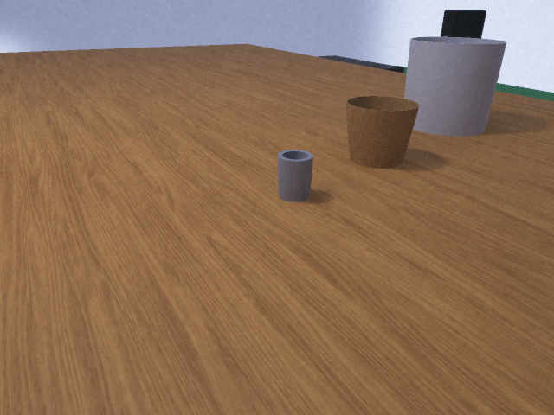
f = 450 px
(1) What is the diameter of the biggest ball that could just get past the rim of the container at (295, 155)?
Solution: around 2.3 centimetres
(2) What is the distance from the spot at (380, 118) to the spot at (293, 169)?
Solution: around 12.6 centimetres
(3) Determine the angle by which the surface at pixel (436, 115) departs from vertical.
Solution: around 2°
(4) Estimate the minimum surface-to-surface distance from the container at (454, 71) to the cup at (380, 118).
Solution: around 10.8 centimetres
